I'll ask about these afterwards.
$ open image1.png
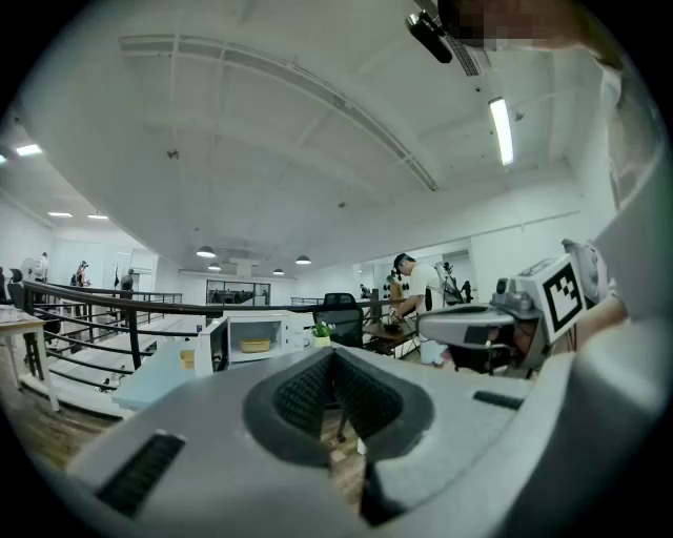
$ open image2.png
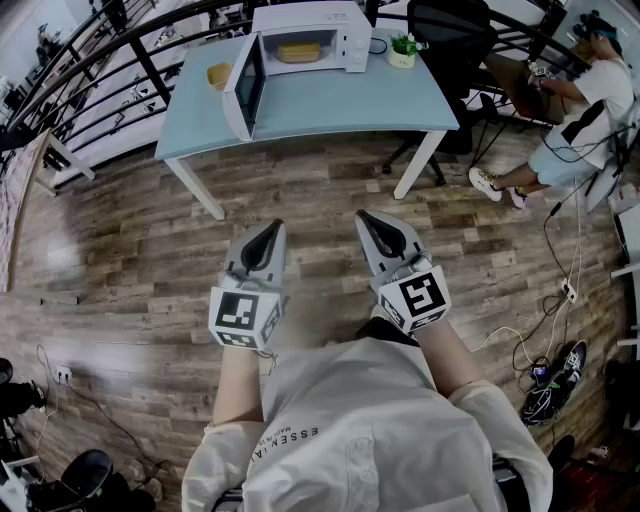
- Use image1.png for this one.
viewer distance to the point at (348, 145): 232cm.
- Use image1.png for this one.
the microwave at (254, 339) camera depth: 85cm.
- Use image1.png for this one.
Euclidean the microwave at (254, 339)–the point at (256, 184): 351cm.
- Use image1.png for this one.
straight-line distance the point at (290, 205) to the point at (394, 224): 287cm.
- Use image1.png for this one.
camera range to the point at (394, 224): 407cm.
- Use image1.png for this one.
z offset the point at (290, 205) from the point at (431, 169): 147cm.
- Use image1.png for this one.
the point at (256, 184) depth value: 311cm.
